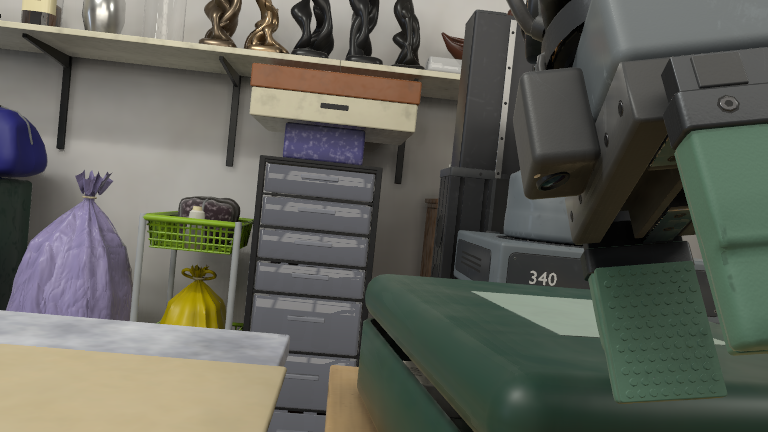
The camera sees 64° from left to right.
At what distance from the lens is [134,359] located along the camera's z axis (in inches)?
21.39

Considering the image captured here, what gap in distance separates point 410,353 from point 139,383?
226mm

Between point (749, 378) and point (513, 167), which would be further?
point (513, 167)

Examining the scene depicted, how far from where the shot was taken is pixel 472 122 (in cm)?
104.5

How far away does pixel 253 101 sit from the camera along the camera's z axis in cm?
160.4

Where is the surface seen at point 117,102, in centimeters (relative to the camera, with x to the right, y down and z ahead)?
(-89.8, -38.3, 206.6)

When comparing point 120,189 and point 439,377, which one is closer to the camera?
point 439,377

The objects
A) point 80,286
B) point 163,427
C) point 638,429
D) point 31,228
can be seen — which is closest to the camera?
point 638,429

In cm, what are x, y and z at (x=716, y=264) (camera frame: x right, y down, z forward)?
(7.5, 1.1, 13.7)

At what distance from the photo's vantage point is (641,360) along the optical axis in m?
0.228

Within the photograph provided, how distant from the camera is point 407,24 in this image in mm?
1928

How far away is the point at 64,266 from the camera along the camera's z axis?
5.308ft

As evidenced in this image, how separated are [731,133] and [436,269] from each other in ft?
3.125

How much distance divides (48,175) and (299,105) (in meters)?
1.020

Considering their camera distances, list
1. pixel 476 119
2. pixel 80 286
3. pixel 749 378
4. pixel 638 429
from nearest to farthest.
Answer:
pixel 638 429 < pixel 749 378 < pixel 476 119 < pixel 80 286

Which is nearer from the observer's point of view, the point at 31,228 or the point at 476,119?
the point at 476,119

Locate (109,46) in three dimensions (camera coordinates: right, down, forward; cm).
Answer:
(-81.9, -50.5, 182.7)

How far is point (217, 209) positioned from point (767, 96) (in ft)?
5.645

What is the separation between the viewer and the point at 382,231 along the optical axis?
2.138 metres

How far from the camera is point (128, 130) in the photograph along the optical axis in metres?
2.071

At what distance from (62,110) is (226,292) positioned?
81.4cm

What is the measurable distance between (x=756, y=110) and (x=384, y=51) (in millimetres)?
2052

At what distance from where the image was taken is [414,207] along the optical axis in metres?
2.143
